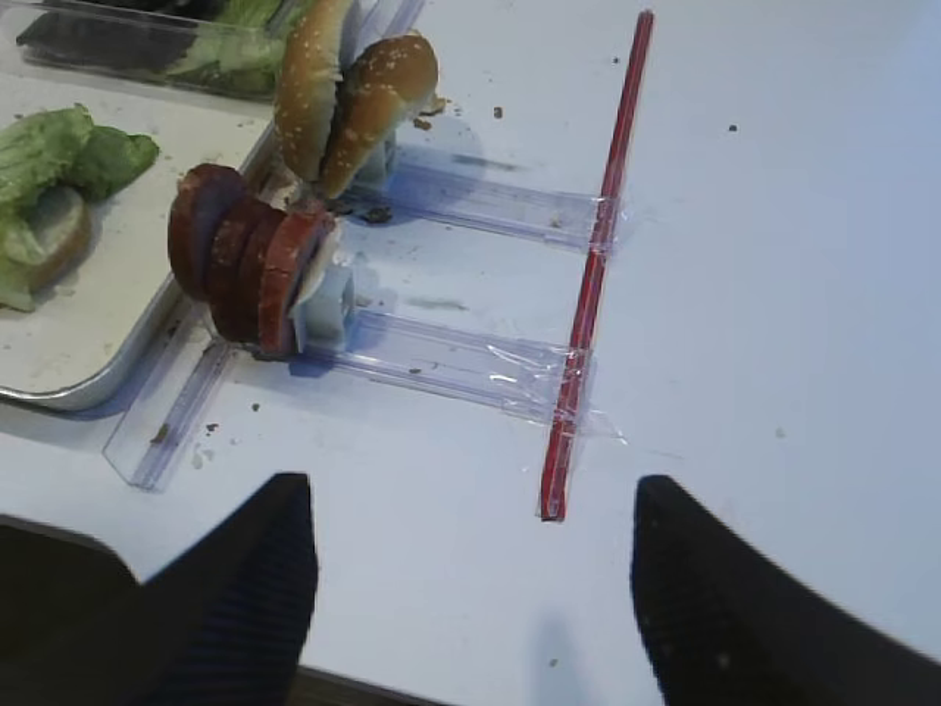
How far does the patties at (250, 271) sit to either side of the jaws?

Approximately 9.2 centimeters left.

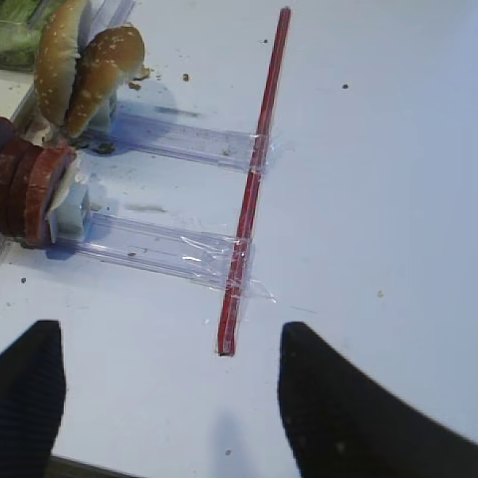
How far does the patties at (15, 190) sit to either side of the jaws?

Approximately 9.5 centimeters left.

